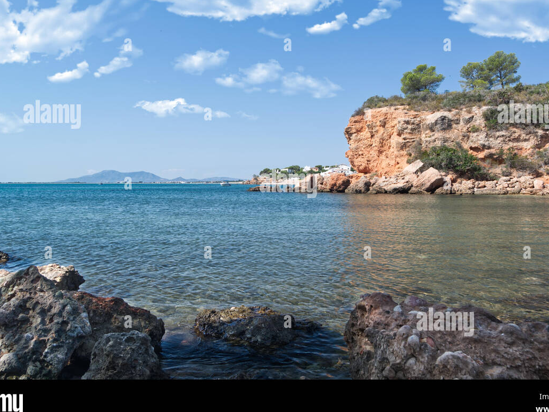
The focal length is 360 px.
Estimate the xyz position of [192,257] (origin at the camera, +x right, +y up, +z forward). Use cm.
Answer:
(-296, -188, 1331)

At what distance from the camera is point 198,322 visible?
709 centimetres

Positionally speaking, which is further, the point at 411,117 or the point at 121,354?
the point at 411,117

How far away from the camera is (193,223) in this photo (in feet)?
78.6

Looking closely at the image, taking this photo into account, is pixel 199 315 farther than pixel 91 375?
Yes

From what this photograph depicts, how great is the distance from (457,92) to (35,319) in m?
62.8

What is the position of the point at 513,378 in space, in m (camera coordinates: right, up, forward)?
(2.54, -1.83, 3.76)

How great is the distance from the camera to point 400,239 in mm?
16218

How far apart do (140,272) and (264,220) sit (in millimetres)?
14234

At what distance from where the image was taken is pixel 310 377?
201 inches

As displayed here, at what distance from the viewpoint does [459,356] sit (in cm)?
384

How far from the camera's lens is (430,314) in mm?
5093

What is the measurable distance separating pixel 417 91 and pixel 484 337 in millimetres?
70424

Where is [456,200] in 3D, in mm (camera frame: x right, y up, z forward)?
(18214, 553, 35764)

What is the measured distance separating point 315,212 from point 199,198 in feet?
120

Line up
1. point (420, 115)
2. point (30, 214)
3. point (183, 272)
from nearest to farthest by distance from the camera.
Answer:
point (183, 272), point (30, 214), point (420, 115)

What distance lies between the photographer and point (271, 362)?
558 centimetres

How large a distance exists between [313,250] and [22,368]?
10.6 meters

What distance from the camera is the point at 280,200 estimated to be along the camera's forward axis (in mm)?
47510

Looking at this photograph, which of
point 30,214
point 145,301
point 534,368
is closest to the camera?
point 534,368

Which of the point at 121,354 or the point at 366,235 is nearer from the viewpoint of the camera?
the point at 121,354

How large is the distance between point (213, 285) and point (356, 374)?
18.6ft

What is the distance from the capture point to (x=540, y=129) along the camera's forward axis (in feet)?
152
